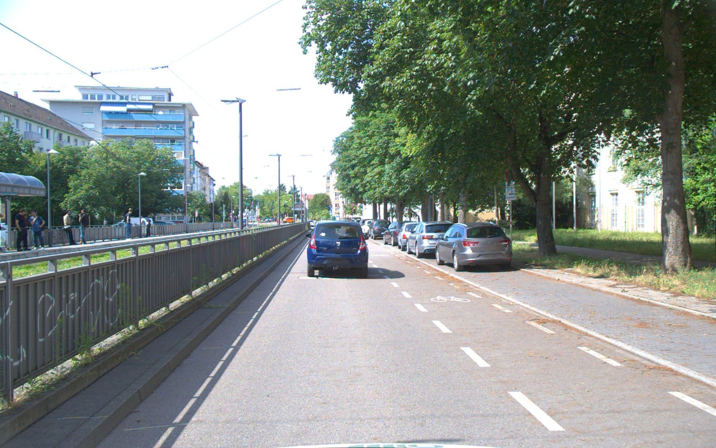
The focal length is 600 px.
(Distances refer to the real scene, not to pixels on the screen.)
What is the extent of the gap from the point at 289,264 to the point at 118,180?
189ft

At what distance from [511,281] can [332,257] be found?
15.2 ft

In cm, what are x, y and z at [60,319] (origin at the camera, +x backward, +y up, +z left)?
(-485, -76, 244)

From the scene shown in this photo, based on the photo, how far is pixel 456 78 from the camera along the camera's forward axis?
15.3 metres

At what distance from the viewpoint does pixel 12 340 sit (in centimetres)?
411

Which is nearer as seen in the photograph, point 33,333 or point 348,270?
point 33,333

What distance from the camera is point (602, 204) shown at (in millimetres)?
54589

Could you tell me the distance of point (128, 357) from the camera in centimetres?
586

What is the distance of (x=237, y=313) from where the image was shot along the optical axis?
998cm

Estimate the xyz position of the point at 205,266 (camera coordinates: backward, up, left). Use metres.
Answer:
(-10.54, -0.77, 2.78)

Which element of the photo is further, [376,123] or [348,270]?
[376,123]

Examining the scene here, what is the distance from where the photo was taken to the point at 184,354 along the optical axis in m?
6.57

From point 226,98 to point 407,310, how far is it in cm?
916

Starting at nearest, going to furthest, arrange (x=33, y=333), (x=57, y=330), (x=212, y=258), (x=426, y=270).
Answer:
(x=33, y=333), (x=57, y=330), (x=212, y=258), (x=426, y=270)

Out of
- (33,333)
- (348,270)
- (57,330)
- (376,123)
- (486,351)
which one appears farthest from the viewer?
(376,123)

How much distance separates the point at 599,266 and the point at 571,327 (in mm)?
8986

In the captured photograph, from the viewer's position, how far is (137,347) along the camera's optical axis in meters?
6.26

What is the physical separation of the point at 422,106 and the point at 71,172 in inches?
2076

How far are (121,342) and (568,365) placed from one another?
15.6 feet

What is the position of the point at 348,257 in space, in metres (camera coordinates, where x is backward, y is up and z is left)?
(-15.81, -0.93, 0.40)

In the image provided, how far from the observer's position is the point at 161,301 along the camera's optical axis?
781cm

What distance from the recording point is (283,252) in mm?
25547

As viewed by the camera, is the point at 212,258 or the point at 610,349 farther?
the point at 212,258
